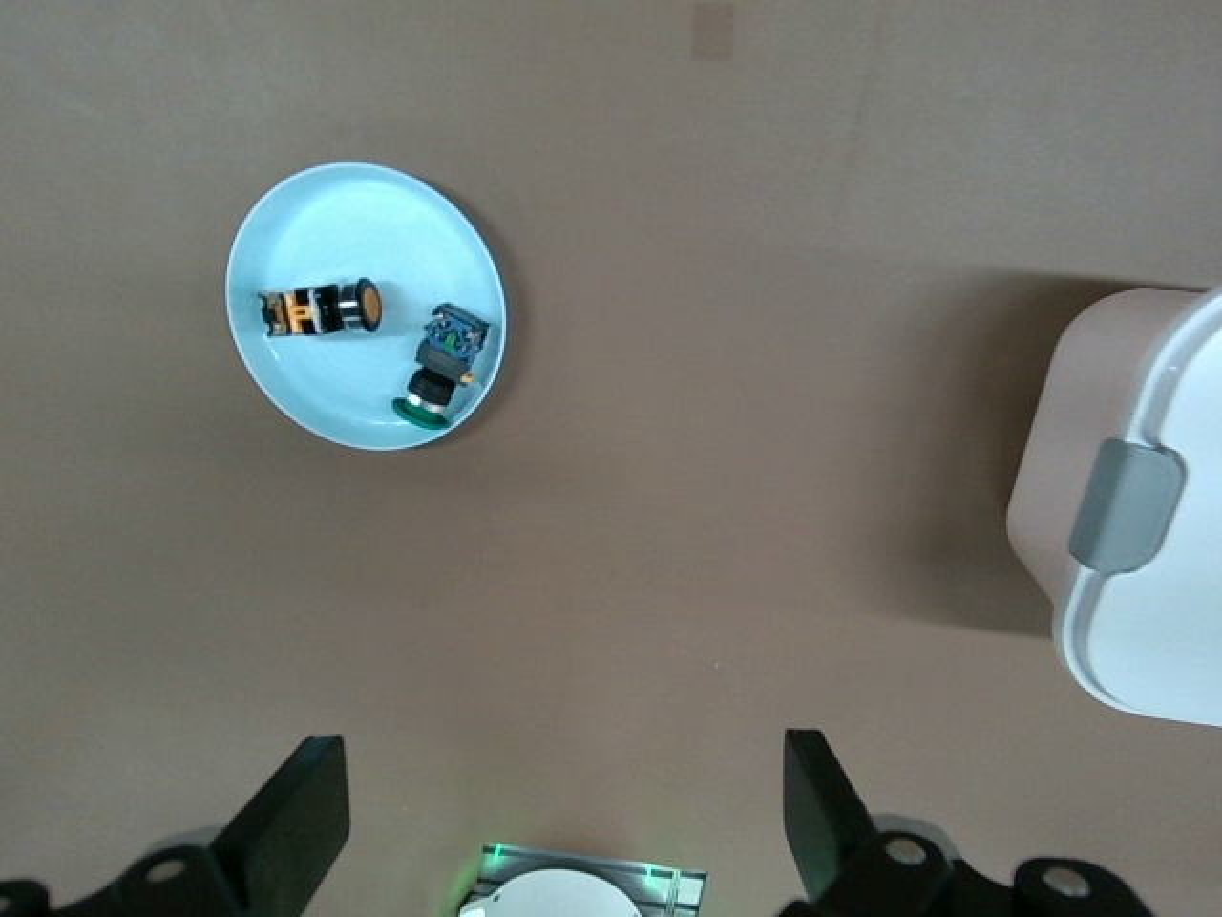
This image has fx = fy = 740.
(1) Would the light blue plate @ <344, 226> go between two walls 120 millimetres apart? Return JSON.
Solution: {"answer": false}
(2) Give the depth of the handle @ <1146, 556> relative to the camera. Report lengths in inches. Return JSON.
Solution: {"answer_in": 14.2}
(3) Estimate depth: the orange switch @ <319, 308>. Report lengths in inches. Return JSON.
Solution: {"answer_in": 18.1}
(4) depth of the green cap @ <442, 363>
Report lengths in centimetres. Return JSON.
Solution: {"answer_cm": 47.8}
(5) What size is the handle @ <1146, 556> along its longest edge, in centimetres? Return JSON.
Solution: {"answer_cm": 6.8}
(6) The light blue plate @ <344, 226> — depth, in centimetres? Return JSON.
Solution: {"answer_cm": 47.9}
